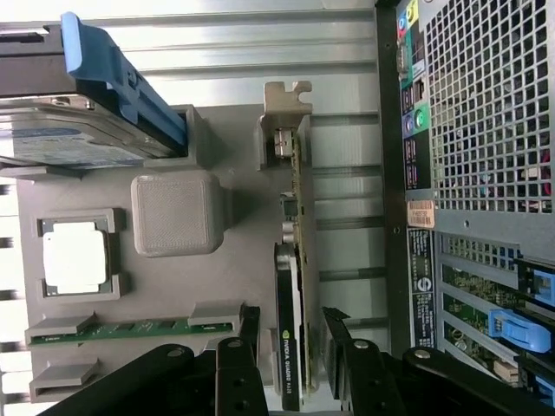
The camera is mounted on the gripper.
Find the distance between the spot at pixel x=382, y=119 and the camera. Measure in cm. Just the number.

24.5

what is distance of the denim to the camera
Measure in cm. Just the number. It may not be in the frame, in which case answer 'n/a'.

n/a

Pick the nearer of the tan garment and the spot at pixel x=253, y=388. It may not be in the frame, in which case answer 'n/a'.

n/a

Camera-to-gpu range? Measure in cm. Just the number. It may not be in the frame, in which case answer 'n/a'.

18.2

